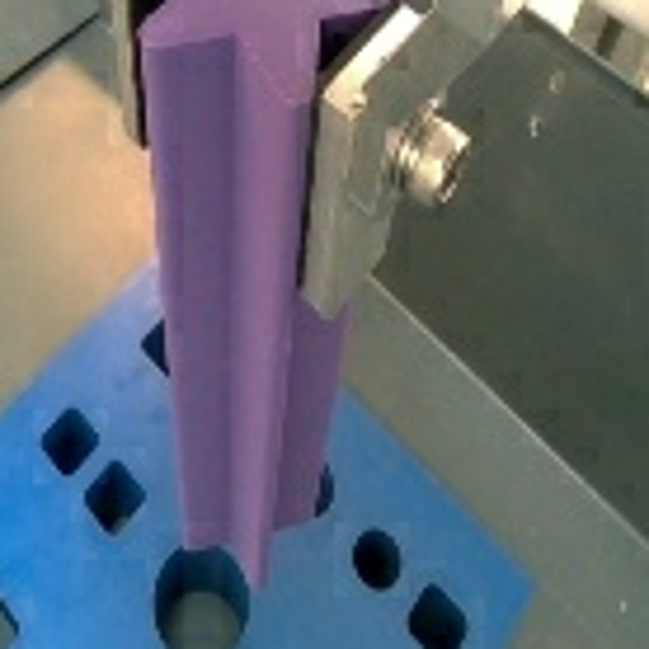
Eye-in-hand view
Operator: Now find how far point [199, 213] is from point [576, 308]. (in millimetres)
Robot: 293
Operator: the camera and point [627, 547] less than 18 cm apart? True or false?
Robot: false
